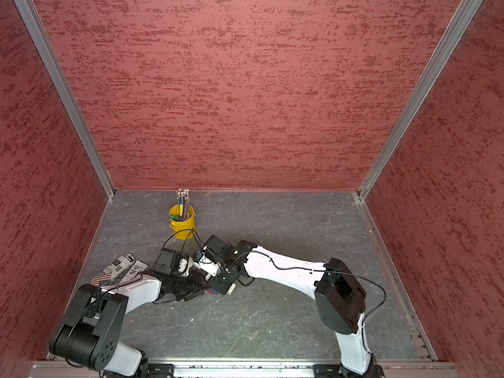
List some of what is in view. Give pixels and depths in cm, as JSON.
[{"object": "coloured pencils bundle", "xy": [183, 199], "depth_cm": 97.7}]
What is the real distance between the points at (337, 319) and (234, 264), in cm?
24.5
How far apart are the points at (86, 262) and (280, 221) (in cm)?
81.4
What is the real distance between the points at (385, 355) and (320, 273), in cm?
51.6
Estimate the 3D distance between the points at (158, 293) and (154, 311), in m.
0.260
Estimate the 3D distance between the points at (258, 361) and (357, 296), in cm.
42.9
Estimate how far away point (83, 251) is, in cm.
104.7
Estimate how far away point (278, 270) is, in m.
0.564
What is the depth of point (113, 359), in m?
0.533
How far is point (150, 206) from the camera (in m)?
1.179
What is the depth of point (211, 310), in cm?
88.6
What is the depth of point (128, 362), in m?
0.637
